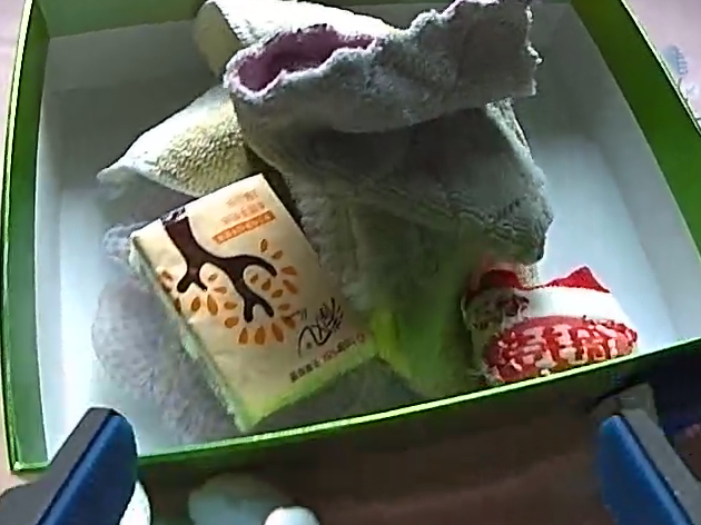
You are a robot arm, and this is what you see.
An arrow drawn on the photo from the tissue pack to the red-and-white sock at (551, 326) points which way horizontally, left or right?
[1] right
[2] left
[1] right
Would panning the wrist camera slightly left bring the green box at (685, 165) nearer the image centre?
[1] yes
[2] no
[2] no
To centre the red-and-white sock at (551, 326), which direction would be counterproductive to pan, right or left?
[1] right
[2] left
[2] left
Where should a highlight box go to cover the green box at (685, 165), left or right?
[1] right
[2] left
[1] right
